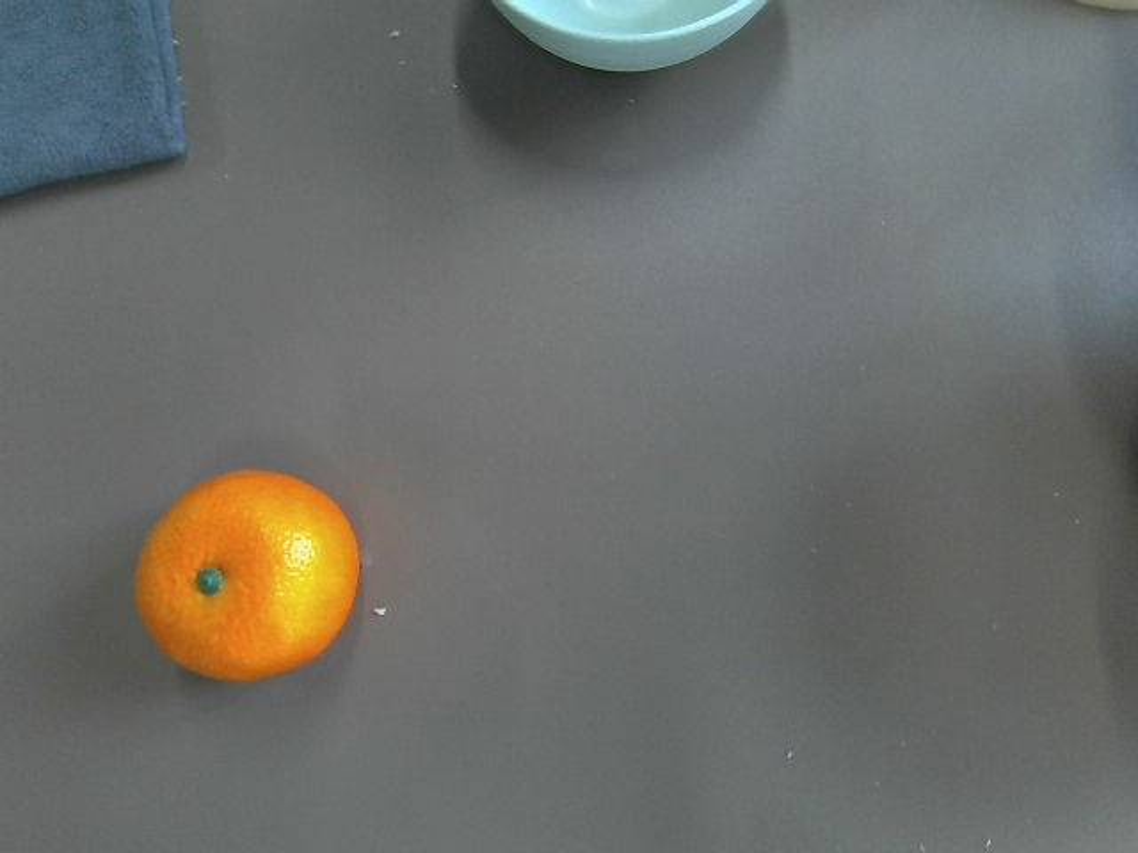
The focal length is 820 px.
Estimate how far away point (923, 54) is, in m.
0.329
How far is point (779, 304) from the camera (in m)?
0.320
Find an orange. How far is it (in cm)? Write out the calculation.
Position in the image: (246, 578)
Endpoints: (247, 471), (247, 679)
Apparent size = 679 - 471 = 208 px
True size: about 7.0 cm
Distance from the camera = focal length * true size / apparent size = 820 * 7.0 / 208 = 27.6 cm
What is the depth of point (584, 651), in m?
0.308
